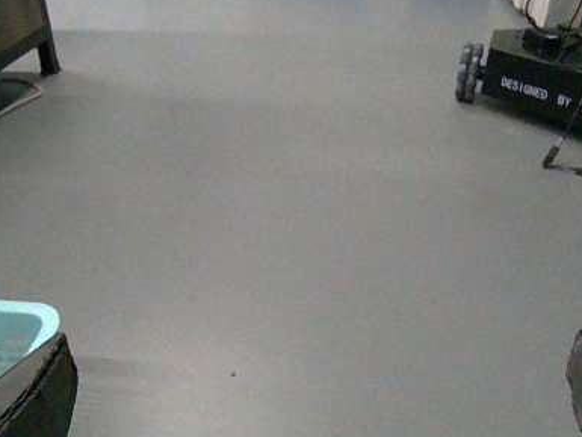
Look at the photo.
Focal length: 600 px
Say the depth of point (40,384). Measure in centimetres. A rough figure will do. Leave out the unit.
8
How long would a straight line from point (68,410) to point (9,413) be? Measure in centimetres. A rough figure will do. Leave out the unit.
2
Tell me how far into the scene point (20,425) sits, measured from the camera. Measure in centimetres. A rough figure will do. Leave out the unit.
8
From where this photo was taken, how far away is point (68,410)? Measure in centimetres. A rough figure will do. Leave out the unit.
10
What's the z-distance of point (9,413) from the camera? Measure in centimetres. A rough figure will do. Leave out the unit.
8
